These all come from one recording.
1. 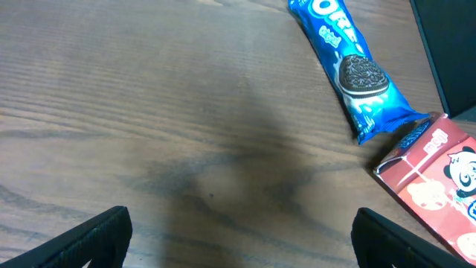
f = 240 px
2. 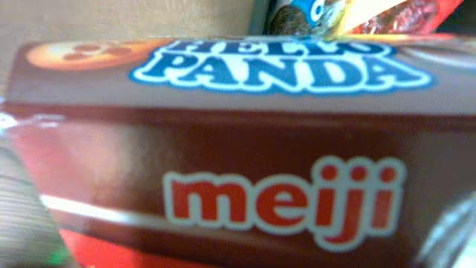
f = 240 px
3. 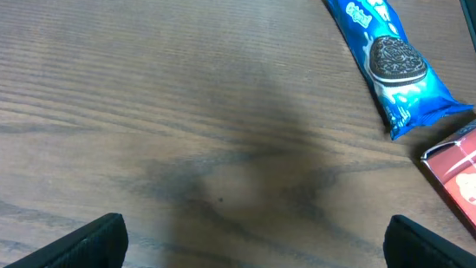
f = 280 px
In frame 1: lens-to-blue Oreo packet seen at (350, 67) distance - 21.0 cm
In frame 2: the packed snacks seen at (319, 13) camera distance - 18.3 cm
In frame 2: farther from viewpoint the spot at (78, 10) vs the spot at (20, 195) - the spot at (20, 195)
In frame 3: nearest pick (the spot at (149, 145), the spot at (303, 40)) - the spot at (149, 145)
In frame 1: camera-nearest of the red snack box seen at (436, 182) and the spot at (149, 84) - the red snack box seen at (436, 182)
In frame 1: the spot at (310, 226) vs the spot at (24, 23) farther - the spot at (24, 23)
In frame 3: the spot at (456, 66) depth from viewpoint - 24.4 cm
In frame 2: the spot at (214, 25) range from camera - 23.9 cm
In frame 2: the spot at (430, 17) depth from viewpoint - 20.2 cm
